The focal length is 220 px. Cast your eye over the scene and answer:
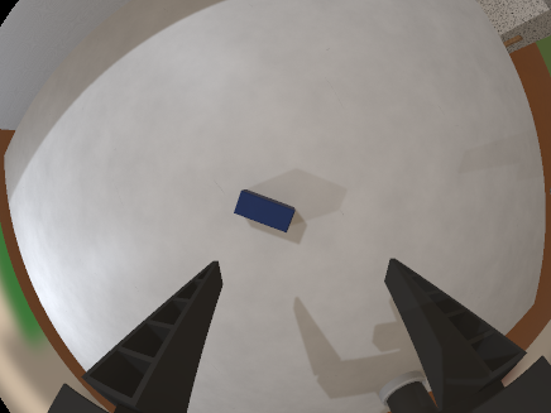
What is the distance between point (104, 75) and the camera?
20.0 centimetres

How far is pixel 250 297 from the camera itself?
226 millimetres

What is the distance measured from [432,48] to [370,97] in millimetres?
145

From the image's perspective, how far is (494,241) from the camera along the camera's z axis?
0.20 metres

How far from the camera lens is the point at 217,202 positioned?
215mm

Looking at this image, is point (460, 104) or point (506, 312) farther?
point (506, 312)

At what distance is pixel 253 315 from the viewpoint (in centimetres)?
22.9

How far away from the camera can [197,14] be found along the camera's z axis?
187 mm

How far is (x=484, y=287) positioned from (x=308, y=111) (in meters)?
0.38

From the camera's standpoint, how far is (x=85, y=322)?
10.07 inches

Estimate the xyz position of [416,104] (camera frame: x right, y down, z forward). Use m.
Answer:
(0.159, -0.120, 0.190)

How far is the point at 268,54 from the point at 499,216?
39.3 cm

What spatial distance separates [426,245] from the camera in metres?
0.21

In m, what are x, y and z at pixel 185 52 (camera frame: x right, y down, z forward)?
(-0.110, -0.182, 0.195)

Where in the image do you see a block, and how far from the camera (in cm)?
(264,210), 18.8 cm

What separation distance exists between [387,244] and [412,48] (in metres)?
0.25
